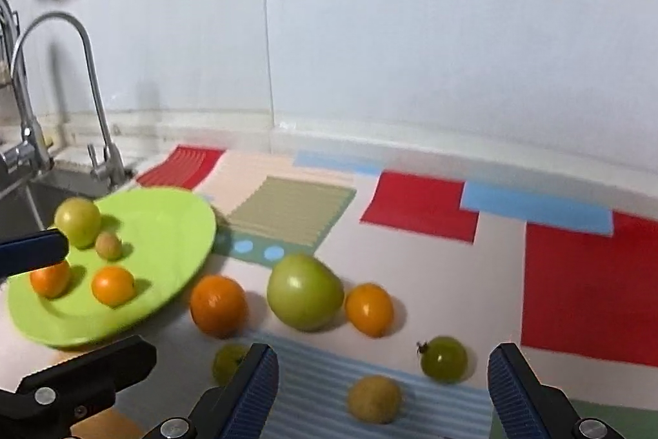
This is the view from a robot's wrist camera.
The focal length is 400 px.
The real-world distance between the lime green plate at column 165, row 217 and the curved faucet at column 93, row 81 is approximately 0.238 m.
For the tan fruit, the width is 0.030 m.
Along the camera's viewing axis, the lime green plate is 0.354 m out.
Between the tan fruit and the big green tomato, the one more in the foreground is the tan fruit.
